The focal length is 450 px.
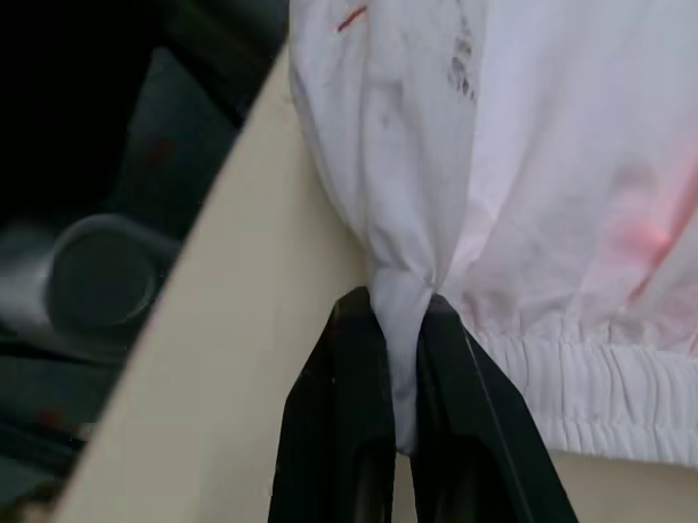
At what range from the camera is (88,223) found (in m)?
0.274

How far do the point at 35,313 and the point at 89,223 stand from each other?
0.062 meters

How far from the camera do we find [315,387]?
0.214 ft

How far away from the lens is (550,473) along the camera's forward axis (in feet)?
0.191

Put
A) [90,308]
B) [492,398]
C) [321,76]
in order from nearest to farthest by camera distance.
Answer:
[492,398], [321,76], [90,308]

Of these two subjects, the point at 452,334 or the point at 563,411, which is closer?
the point at 452,334

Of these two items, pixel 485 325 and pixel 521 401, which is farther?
pixel 485 325

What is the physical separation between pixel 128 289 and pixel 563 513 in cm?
29.3

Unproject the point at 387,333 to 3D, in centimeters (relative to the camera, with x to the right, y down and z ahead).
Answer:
(0.6, 1.1, 7.1)

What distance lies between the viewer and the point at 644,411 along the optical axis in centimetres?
9.7

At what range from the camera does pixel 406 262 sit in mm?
75

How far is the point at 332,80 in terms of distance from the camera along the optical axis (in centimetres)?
8.7

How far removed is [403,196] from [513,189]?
4.0cm

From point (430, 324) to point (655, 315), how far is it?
65 millimetres

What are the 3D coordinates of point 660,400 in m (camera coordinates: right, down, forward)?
(0.067, 0.030, 0.098)

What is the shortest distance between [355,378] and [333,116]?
0.049 metres

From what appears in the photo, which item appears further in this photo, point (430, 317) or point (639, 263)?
point (639, 263)

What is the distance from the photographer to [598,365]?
100 millimetres

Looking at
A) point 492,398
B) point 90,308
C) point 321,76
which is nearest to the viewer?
point 492,398

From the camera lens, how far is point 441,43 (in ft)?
0.268

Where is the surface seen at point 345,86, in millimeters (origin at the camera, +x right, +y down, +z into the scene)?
(-1, -34, 85)

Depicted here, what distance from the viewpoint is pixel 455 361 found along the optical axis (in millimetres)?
66

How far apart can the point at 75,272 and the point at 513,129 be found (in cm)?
26.7
